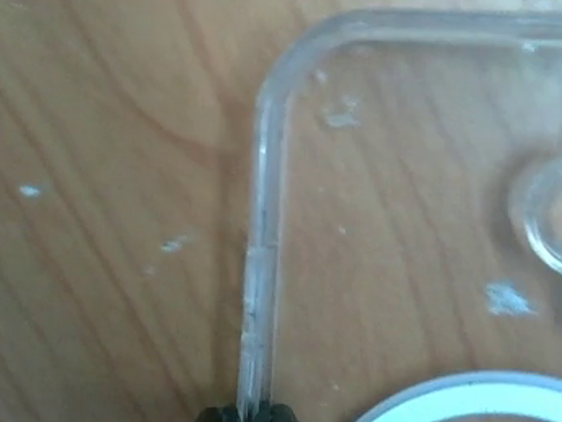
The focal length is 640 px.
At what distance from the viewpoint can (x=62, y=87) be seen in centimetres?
8.7

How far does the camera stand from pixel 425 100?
0.294ft

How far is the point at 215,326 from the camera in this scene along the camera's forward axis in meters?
0.096

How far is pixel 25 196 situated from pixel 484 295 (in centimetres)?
6.9

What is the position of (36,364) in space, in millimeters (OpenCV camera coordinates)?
(-38, 24, 96)

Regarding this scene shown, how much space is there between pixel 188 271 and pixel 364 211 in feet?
0.089

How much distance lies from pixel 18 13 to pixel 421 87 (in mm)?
56

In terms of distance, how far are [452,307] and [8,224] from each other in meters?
0.067

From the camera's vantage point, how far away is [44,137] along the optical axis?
0.290 ft

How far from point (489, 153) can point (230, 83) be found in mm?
38

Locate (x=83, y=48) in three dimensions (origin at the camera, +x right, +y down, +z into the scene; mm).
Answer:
(-27, -22, 86)

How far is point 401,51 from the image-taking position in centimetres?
8.8

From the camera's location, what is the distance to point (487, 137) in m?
0.091

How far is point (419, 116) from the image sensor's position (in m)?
0.090

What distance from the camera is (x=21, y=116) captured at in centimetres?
8.8

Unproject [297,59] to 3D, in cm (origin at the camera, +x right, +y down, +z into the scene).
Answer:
(0.2, -2.1, 8.8)

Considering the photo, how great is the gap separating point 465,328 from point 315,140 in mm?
36

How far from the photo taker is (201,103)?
8.9 centimetres
